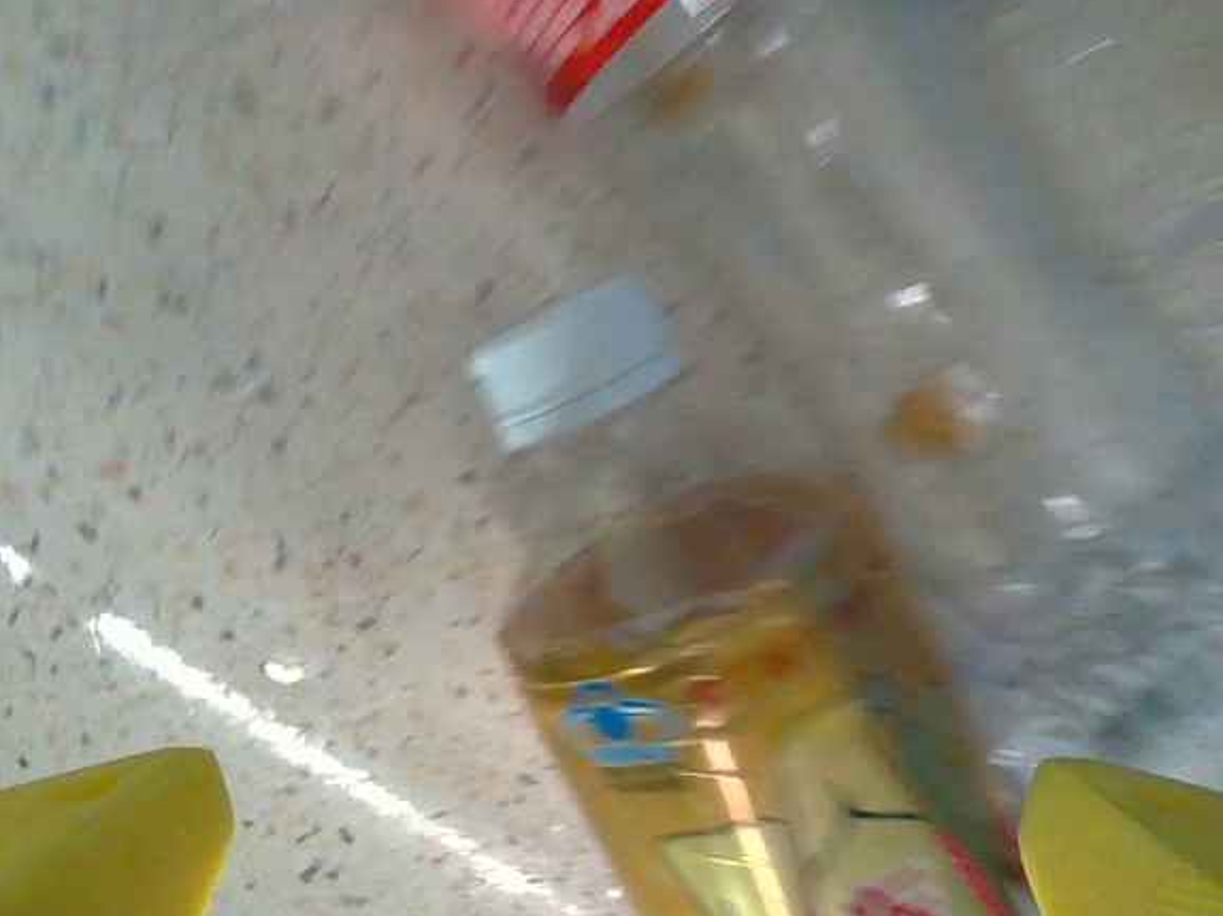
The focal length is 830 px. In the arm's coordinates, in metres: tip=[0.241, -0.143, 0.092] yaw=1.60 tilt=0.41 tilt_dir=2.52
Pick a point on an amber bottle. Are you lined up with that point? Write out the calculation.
Amber bottle: pixel (751, 761)
Where the gripper would land: (579, 709)
Gap right in the picture ≈ 0.021 m
Gap up in the picture ≈ -0.005 m
Picture right, in the arm's axes = (cos(yaw), sin(yaw)) = (cos(1.60), sin(1.60)) = (-0.029, 1.000)
Picture up, in the arm's axes = (-sin(yaw), cos(yaw)) = (-1.000, -0.029)
Move = gap right × picture right + gap up × picture up = 0.021 × (-0.029, 1.000) + (-0.005) × (-1.000, -0.029) = (0.004, 0.021) m
Target = tip + move = (0.241, -0.143) + (0.004, 0.021) = (0.245, -0.122) m
Length of the move = √(0.004² + 0.021²) = 0.021 m
Lined up (within 0.02 m)? 0.021 ≥ 0.02, so no
